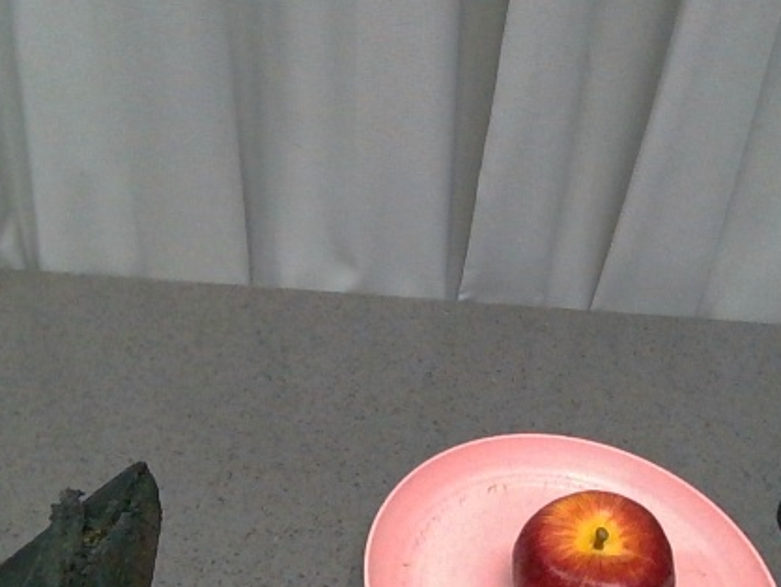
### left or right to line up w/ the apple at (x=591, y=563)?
right

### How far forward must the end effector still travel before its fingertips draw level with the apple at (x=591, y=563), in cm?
18.0 centimeters

